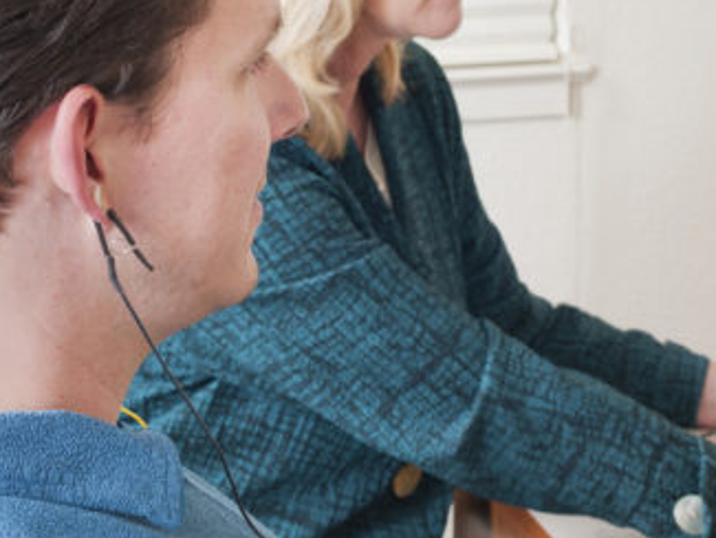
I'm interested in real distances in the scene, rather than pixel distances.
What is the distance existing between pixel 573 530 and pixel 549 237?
95cm

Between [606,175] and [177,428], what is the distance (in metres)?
1.08

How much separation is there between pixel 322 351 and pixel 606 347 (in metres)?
0.53

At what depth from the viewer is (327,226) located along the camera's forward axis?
1.35m

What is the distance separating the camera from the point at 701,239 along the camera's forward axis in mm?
2354

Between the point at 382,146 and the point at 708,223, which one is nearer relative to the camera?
the point at 382,146

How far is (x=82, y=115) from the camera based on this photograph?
0.70m

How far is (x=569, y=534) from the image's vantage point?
55.1 inches

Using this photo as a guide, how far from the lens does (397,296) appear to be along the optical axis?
134 centimetres

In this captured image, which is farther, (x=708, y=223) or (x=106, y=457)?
(x=708, y=223)

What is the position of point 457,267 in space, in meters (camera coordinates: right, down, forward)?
(0.11, 0.00, 1.64)

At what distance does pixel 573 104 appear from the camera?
2.26 m

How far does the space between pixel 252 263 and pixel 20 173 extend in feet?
0.56

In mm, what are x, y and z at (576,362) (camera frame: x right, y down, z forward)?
(252, 108, 1767)

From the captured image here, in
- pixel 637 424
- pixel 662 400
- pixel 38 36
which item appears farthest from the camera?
pixel 662 400

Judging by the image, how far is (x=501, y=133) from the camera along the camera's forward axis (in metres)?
2.26

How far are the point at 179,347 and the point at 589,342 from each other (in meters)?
0.57

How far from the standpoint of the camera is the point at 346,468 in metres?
1.46

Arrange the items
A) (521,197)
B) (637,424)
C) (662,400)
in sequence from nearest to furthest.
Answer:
(637,424) → (662,400) → (521,197)

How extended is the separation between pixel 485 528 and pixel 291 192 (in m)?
0.46

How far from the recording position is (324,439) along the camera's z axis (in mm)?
1428

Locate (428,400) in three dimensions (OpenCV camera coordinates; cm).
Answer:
(6, 11, 134)
